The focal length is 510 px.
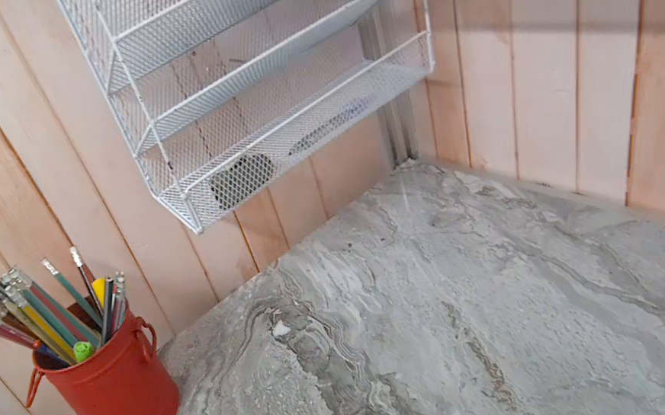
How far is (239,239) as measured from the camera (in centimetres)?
67.2

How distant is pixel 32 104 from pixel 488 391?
48.9 cm

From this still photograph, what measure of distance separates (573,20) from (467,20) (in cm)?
12.1

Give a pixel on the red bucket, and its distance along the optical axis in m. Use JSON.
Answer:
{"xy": [114, 392], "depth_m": 0.419}

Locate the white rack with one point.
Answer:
(230, 36)

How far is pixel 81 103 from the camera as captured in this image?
514 millimetres

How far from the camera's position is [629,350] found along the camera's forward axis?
16.53 inches

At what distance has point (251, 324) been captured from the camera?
0.557 metres

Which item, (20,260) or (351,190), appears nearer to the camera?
(20,260)

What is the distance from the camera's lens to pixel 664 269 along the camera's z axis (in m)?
0.474

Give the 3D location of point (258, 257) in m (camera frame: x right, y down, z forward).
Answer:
(-0.108, 0.066, 0.699)

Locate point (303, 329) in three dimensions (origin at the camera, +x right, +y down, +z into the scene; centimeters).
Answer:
(-3.5, 12.0, 52.9)

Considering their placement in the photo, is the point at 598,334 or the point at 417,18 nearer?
the point at 598,334

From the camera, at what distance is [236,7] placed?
499 millimetres

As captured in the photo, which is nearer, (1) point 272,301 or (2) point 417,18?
(1) point 272,301

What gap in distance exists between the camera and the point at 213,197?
486 millimetres

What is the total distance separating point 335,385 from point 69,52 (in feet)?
1.322

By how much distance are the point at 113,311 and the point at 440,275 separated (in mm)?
323

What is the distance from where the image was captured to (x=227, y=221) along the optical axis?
65.6 centimetres
